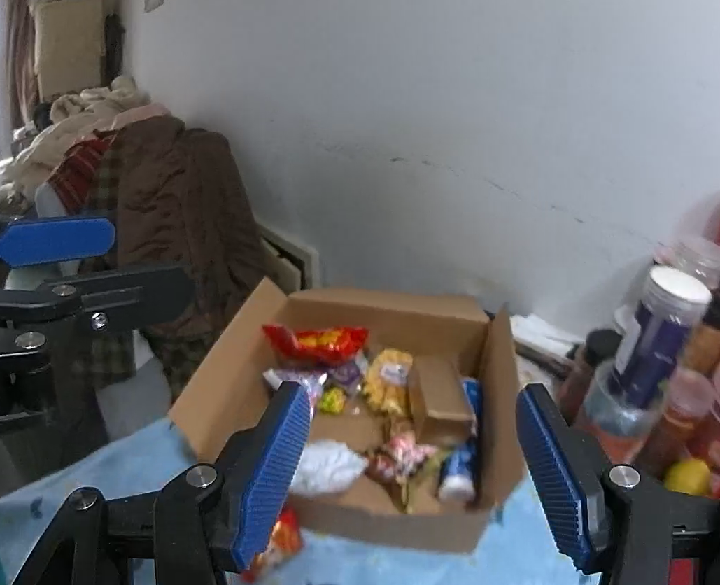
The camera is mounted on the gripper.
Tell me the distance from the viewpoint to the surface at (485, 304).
Estimated at 680 millimeters.
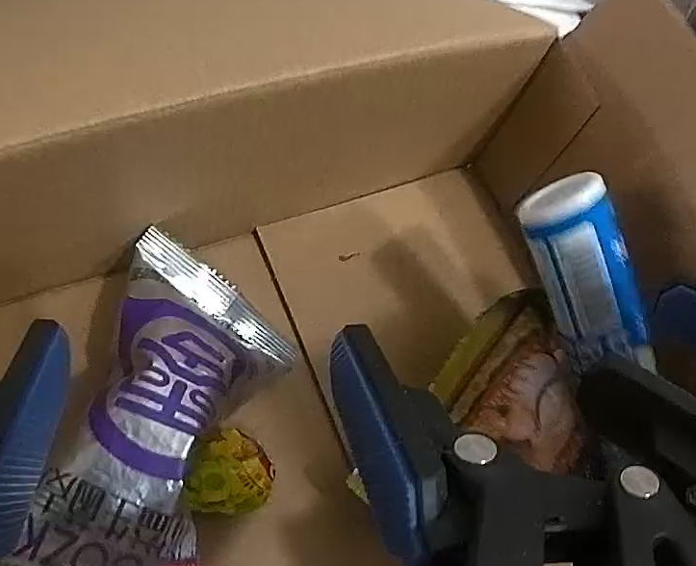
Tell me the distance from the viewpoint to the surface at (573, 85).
Estimated at 197 millimeters.
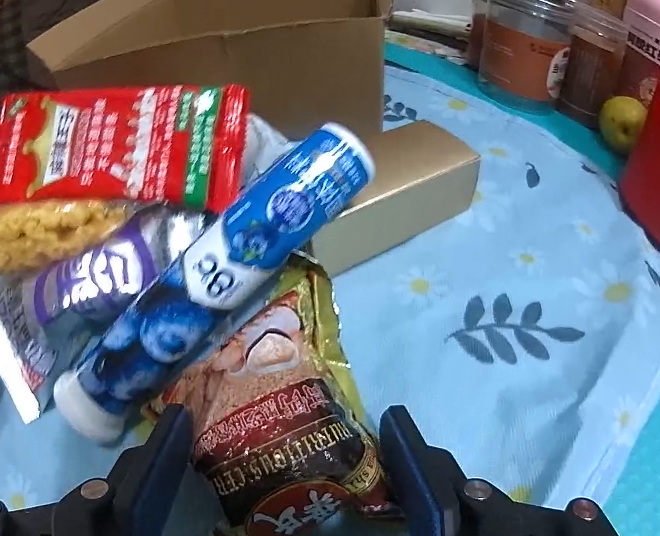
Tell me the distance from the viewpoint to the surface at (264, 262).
Estimated at 127 millimeters.
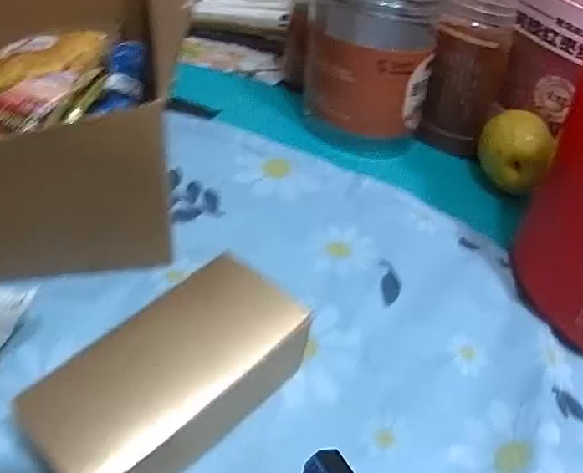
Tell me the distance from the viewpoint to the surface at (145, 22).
Estimated at 401 millimeters.
